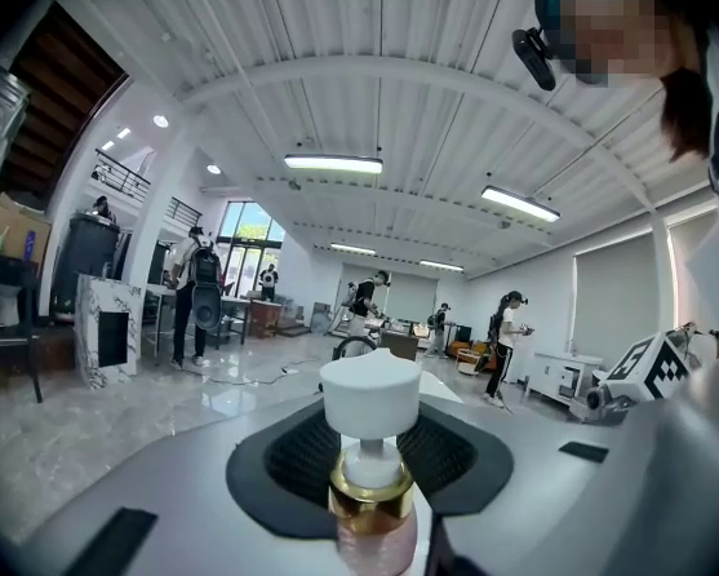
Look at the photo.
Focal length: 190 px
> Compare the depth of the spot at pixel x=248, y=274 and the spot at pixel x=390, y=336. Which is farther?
The spot at pixel x=248, y=274 sits farther back.
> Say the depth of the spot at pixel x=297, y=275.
That's 5.08 meters.
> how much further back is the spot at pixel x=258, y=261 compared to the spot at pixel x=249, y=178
Approximately 2.33 meters.
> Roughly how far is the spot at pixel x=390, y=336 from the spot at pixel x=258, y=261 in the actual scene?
~4.53 meters
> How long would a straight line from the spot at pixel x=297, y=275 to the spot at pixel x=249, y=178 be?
The distance is about 2.71 meters.
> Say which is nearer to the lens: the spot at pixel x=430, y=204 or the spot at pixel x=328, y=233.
That's the spot at pixel x=430, y=204.
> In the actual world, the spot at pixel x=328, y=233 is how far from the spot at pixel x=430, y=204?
Close to 2.72 meters.
